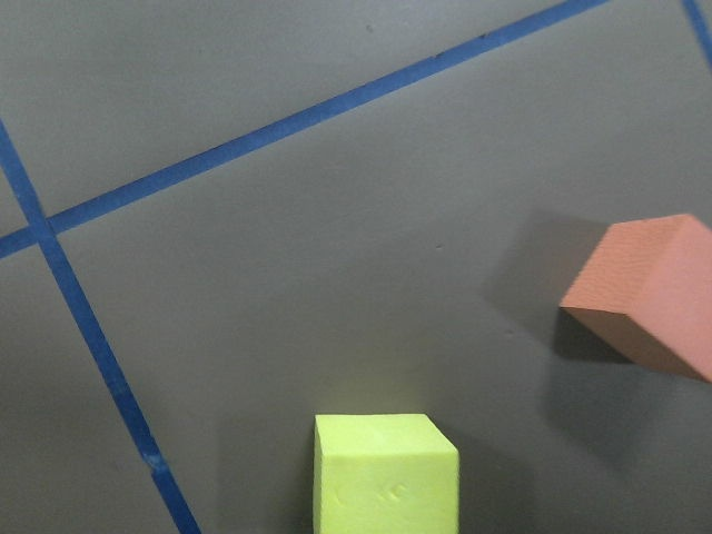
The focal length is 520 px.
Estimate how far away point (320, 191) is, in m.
0.258
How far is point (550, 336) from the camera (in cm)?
26.9
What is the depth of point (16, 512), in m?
0.240
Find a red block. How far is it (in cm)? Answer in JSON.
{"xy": [641, 292], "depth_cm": 22.8}
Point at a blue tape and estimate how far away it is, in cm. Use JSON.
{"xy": [11, 164], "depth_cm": 24.5}
